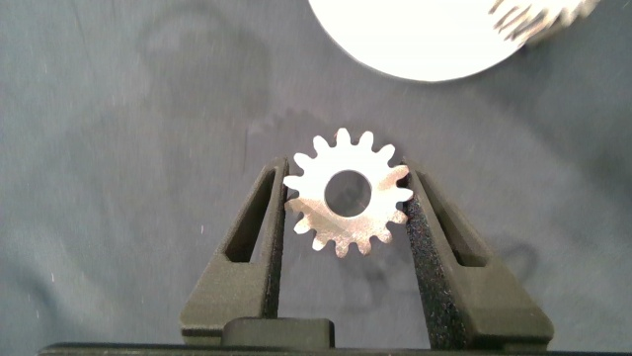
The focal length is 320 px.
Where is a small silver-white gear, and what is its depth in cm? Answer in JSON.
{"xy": [348, 230], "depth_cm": 10.4}
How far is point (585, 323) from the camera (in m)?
0.180
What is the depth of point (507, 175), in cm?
17.9
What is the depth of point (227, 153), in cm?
18.3
